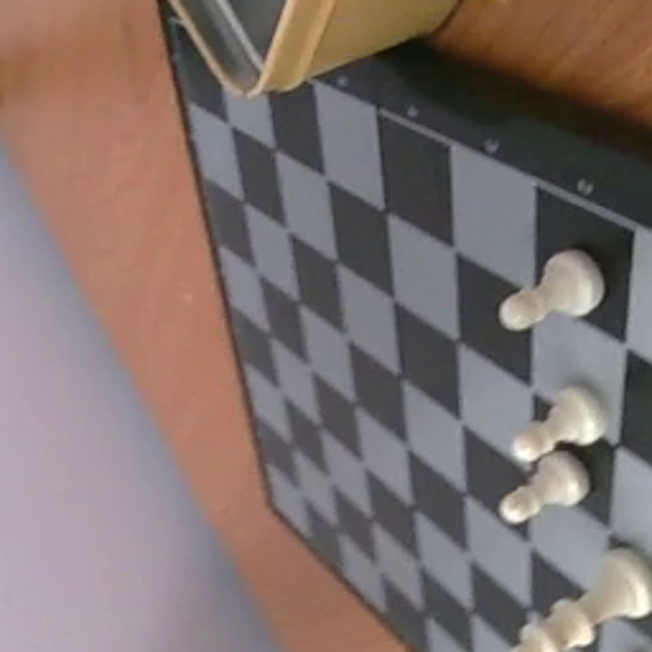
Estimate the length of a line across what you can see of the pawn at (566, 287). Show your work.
True span ≈ 2.3 cm
Edge pixels: (521, 329), (594, 263)
Apparent span = √((594 − 521)² + (329 − 263)²) = 98 px
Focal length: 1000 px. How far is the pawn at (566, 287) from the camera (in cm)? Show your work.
Depth = focal length × true span ÷ apparent span = 1000 × 2.3 ÷ 98 = 23.5 cm
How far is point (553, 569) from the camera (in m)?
0.31
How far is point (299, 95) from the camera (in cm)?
31.3
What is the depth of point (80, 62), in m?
0.52
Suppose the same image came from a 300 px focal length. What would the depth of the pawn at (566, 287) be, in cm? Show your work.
Depth = focal length × true span ÷ apparent span = 300 × 2.3 ÷ 98 = 7.0 cm
